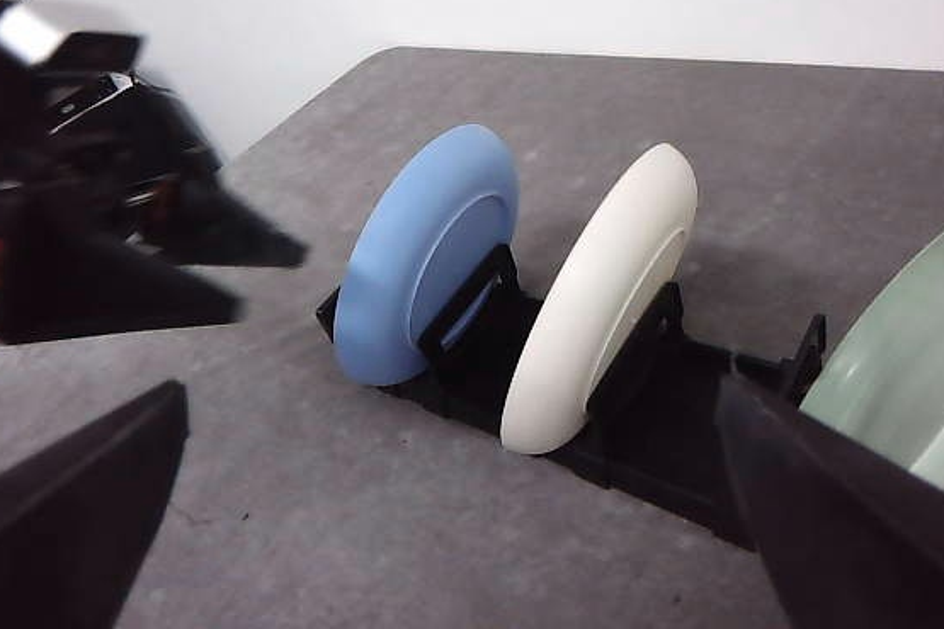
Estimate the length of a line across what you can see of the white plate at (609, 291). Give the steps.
Real span ≈ 18.1 cm
Edge pixels: (510, 449), (686, 158)
Span in the image = sqrt((686 - 510)^2 + (449 - 158)^2) = 340 px
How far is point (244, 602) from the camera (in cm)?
48.6
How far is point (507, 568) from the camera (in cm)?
44.7
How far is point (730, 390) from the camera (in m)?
0.120
